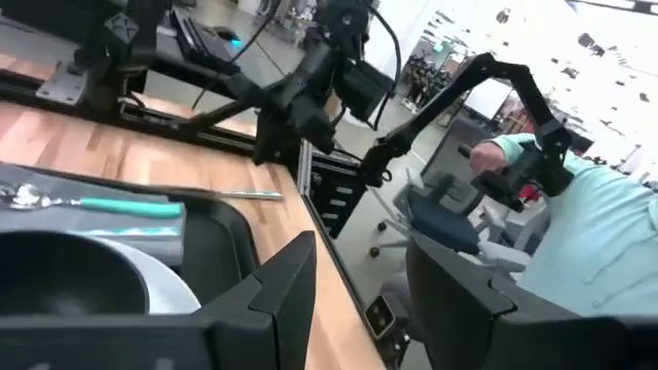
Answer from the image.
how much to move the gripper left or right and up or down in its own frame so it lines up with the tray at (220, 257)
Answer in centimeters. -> left 16.4cm / down 18.8cm
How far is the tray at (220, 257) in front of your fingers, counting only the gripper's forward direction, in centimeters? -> 29.8cm
